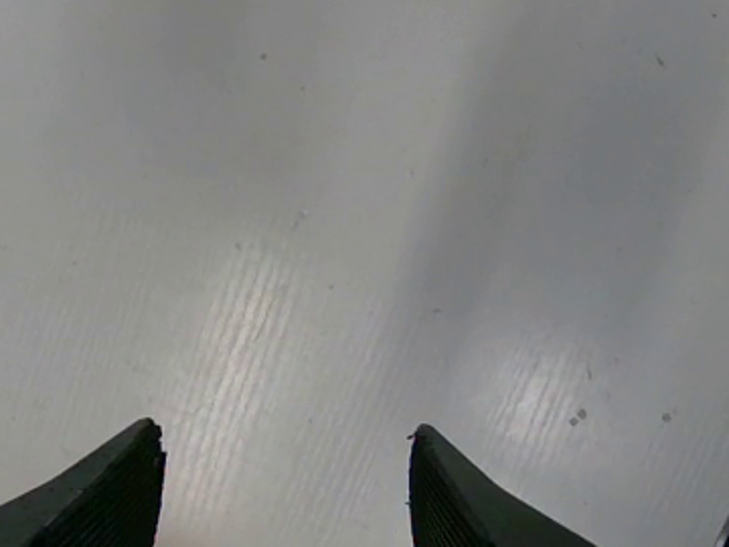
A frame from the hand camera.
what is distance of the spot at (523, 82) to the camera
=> 37.1cm
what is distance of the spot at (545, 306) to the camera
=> 37.4cm
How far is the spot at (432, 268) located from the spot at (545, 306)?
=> 5.5cm
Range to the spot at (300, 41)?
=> 37.3cm
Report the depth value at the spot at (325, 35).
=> 37.3cm
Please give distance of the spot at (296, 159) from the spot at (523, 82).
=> 10.8cm
